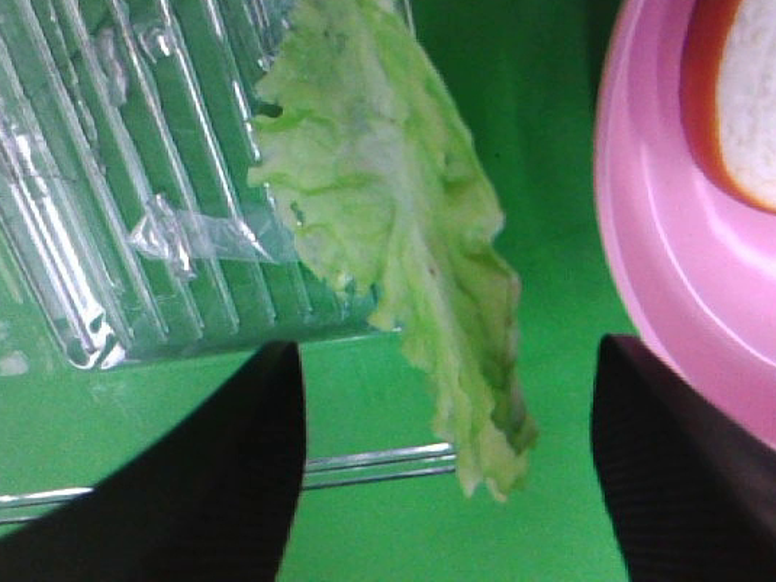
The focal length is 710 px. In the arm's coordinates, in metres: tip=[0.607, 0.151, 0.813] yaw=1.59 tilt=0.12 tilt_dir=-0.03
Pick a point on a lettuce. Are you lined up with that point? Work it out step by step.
Lettuce: at (383, 206)
Spot straight below the gripper: (443, 183)
Offset right in the image ≈ -0.015 m
Offset up in the image ≈ -0.002 m
Image right, in the arm's axes = (cos(yaw), sin(yaw)) = (cos(1.59), sin(1.59)) = (-0.019, 1.000)
Image up, in the arm's axes = (-sin(yaw), cos(yaw)) = (-1.000, -0.019)
Move = offset right · image right + offset up · image up = -0.015 · (-0.019, 1.000) + (-0.002) · (-1.000, -0.019) = (0.002, -0.015) m
New position = tip + move = (0.607, 0.151) + (0.002, -0.015) = (0.609, 0.136) m
Distance to move = √(0.002² + (-0.015)²) = 0.015 m
Lined up (within 0.02 m)? 0.015 < 0.02, so yes
